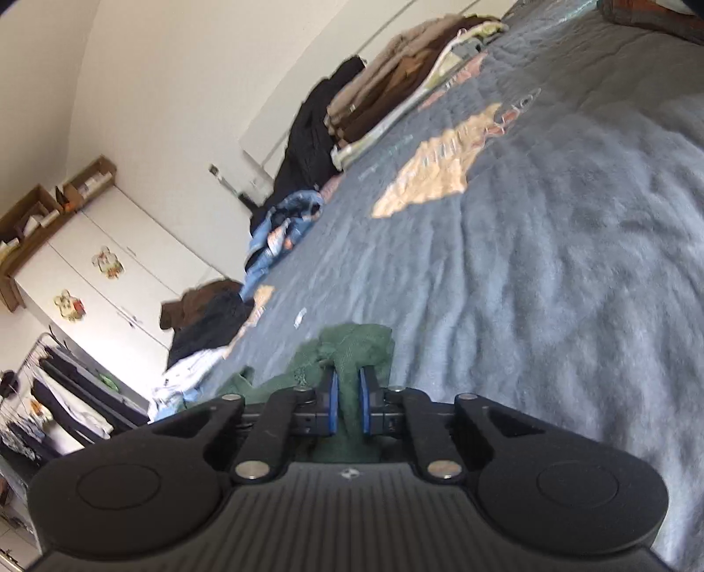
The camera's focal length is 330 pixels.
how far is the surface at (244, 336) from the surface at (203, 276) in real life
Round it. Don't use digits.
Two hundred four centimetres.

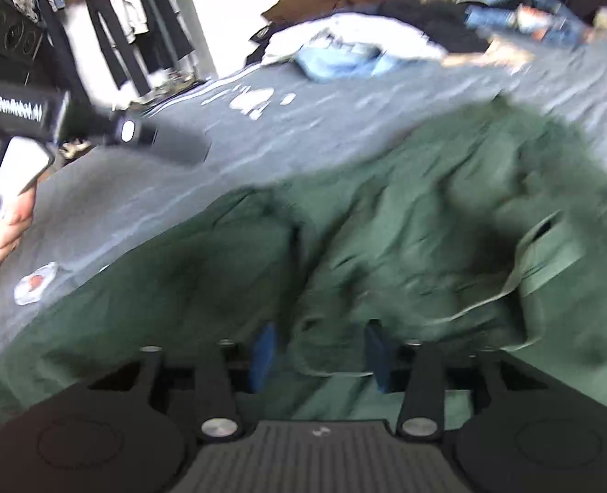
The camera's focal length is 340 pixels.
how far is the surface at (159, 291) from the surface at (604, 270) in real life
Round it. Don't use digits.
Thirty-one centimetres.

